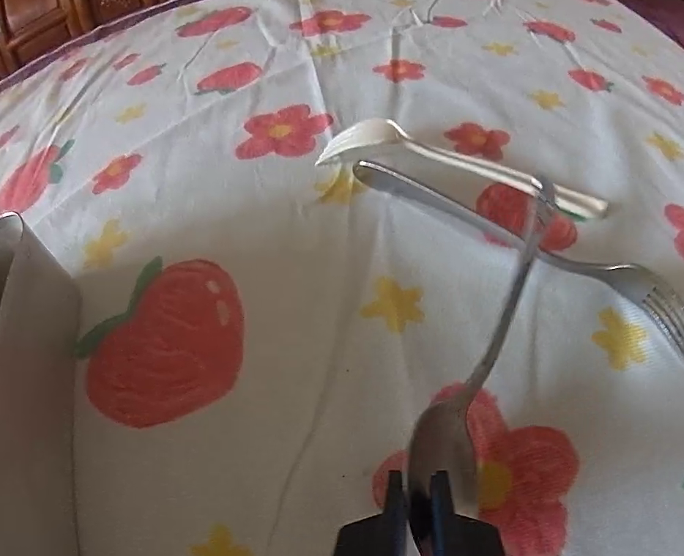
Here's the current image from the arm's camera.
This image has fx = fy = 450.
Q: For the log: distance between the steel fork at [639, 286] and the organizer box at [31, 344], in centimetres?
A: Best guess: 25.6 centimetres.
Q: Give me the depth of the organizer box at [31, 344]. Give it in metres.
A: It's 0.148 metres away.
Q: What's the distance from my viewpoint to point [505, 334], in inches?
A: About 6.4 inches from the camera.
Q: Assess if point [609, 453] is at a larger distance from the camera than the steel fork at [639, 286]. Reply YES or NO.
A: NO
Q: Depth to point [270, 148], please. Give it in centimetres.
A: It's 24.7 centimetres away.
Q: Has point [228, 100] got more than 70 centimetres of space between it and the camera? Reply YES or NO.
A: NO
